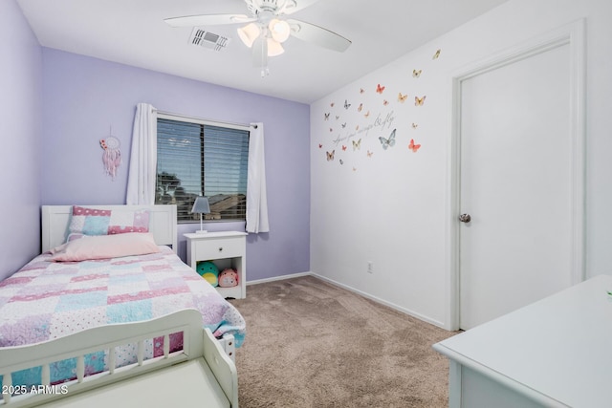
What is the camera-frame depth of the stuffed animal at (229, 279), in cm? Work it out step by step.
Edge pixels: (218, 277), (238, 277)
Real size across the view ~ 21.9 cm
Size in the image = 238 - 218 = 20 px
Focal length ~ 300 px
Distance from the camera = focal length * real size / size in the image = 300 * 21.9 / 20 = 328.5 cm
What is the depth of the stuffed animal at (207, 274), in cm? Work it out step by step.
Edge pixels: (196, 264), (218, 283)
Real size across the view ~ 30.1 cm
Size in the image = sqrt((218 - 196)**2 + (283 - 264)**2) = 29 px
Distance from the camera = focal length * real size / size in the image = 300 * 30.1 / 29 = 311.4 cm
